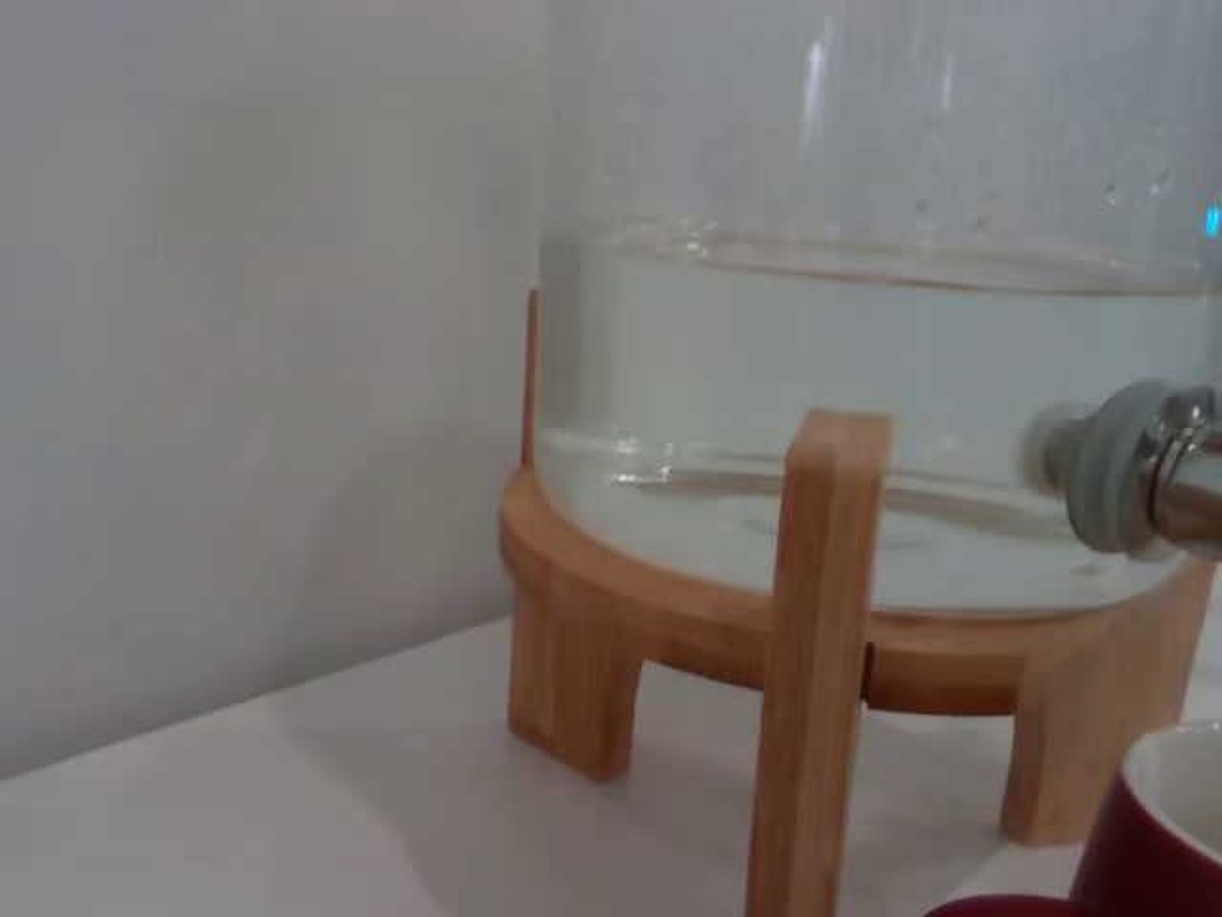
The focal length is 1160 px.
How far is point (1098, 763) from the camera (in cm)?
32.6
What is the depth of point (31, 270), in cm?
31.2
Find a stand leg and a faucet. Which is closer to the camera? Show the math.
Stand leg: pixel (820, 660), depth ≈ 18.2 cm
Faucet: pixel (1150, 476), depth ≈ 21.8 cm
Depths: 18.2 < 21.8
Answer: stand leg
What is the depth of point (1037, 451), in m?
0.233
